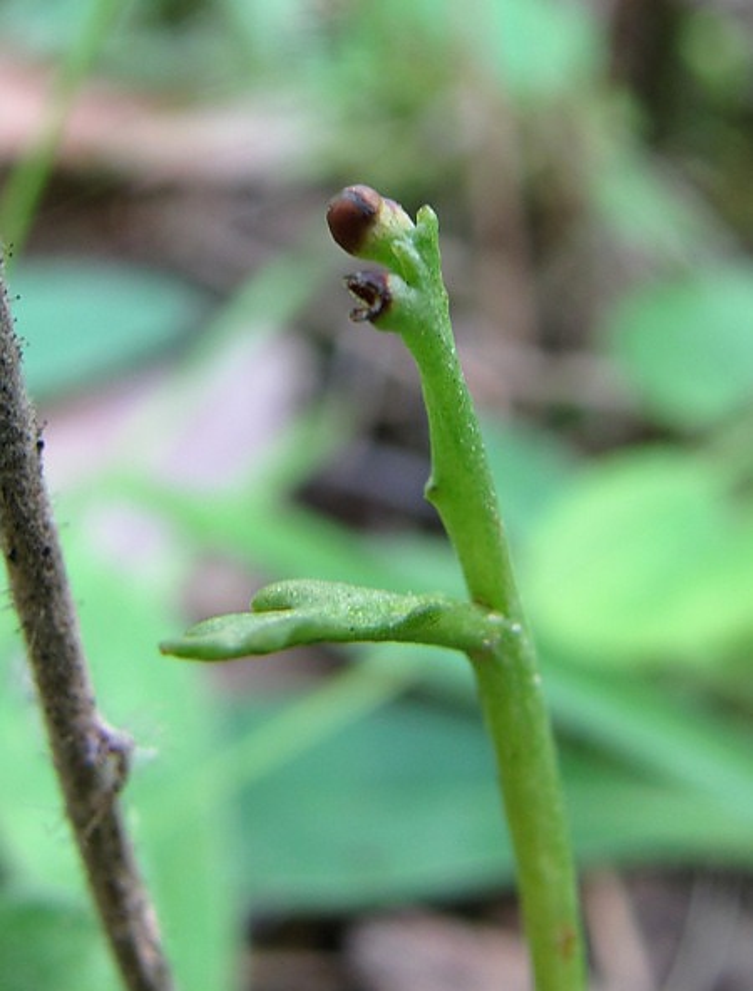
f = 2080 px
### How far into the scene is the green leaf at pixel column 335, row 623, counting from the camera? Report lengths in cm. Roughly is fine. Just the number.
3

